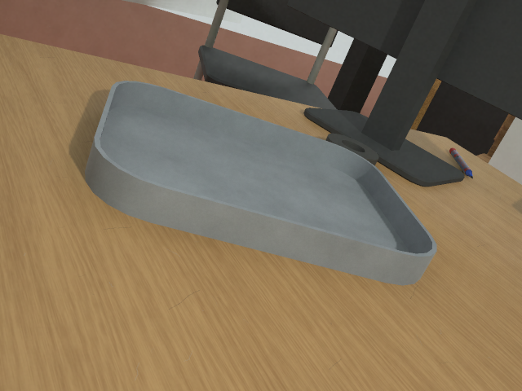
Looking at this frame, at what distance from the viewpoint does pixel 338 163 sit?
2.083 ft

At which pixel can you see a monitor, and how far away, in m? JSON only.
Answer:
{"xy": [424, 54], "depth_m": 0.745}

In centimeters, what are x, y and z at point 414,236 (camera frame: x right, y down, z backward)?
(13.9, 3.7, -50.1)

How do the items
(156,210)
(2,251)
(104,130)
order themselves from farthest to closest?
1. (104,130)
2. (156,210)
3. (2,251)

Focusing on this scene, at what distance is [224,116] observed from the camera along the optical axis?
59.5 centimetres

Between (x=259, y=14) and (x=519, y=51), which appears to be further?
(x=259, y=14)

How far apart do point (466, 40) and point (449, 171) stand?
0.607 ft

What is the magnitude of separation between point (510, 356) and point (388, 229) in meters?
0.163

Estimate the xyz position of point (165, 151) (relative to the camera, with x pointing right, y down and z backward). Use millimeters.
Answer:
(-85, -40, -496)

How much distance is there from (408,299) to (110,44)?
10.343 feet

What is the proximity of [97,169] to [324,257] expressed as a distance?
0.176 metres

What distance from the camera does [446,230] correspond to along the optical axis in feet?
1.977

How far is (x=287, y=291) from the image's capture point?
1.215 feet

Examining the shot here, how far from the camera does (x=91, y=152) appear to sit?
0.397m

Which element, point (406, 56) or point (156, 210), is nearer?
point (156, 210)

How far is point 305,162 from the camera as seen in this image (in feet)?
2.021

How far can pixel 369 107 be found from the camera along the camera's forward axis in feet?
15.000

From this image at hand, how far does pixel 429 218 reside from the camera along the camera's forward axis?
615 millimetres
